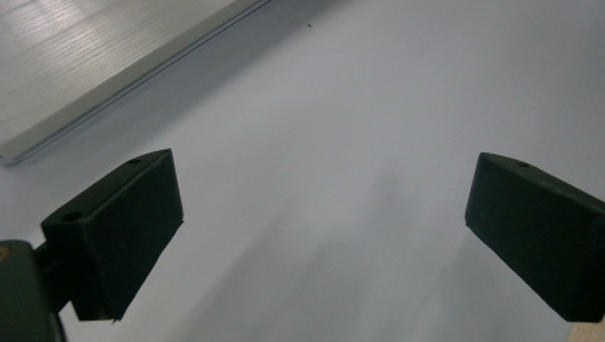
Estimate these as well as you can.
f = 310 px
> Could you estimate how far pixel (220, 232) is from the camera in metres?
About 0.138 m
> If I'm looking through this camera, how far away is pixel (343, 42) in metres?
About 0.207 m
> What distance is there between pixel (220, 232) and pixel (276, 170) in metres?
About 0.040 m
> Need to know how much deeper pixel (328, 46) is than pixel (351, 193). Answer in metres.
About 0.059 m
